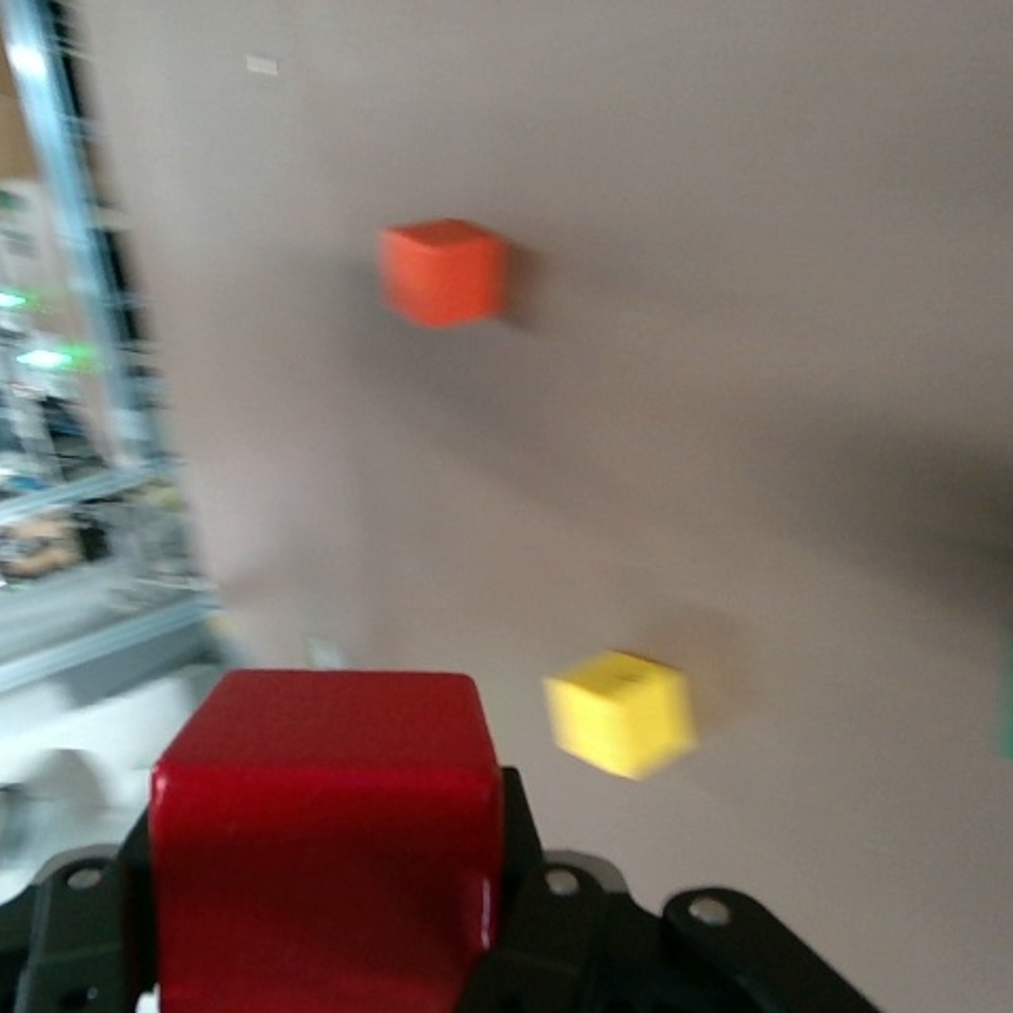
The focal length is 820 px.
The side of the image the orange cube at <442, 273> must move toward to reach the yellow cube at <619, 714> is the right.
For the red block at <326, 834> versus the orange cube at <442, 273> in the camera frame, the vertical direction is down.
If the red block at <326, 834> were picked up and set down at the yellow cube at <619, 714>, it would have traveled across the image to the right.
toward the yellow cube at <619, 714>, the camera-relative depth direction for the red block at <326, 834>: farther
